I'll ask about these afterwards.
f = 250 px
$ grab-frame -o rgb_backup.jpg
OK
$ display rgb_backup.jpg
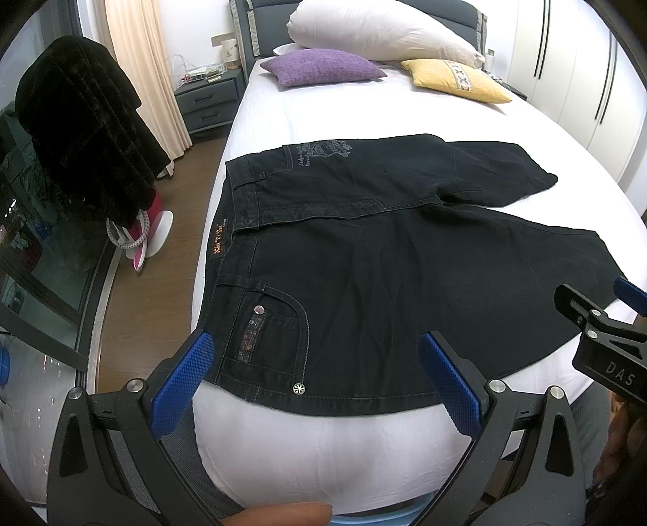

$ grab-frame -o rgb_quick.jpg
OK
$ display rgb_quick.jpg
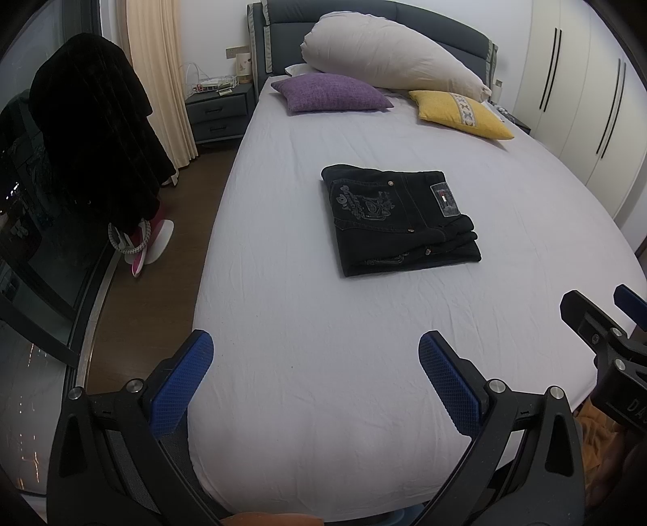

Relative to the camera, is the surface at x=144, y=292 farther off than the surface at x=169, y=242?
no
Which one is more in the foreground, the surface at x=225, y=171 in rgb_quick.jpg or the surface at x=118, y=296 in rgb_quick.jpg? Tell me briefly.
Closer: the surface at x=118, y=296 in rgb_quick.jpg
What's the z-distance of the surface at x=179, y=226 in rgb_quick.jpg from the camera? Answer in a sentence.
The surface at x=179, y=226 in rgb_quick.jpg sits about 110.1 cm away.
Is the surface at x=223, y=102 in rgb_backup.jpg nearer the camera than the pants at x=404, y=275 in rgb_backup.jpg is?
no
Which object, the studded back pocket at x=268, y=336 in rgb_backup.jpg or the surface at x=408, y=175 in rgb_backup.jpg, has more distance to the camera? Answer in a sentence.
The surface at x=408, y=175 in rgb_backup.jpg is the more distant one.
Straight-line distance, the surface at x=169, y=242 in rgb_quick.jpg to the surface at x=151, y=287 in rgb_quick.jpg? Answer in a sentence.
It's about 25.3 cm.
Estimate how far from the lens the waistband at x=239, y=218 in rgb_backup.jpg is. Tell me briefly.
Roughly 31.8 cm.
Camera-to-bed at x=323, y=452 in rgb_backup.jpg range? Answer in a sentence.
It's roughly 18.0 cm from the lens.
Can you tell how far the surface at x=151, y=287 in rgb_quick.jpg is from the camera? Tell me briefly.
Roughly 89.6 cm from the viewpoint.
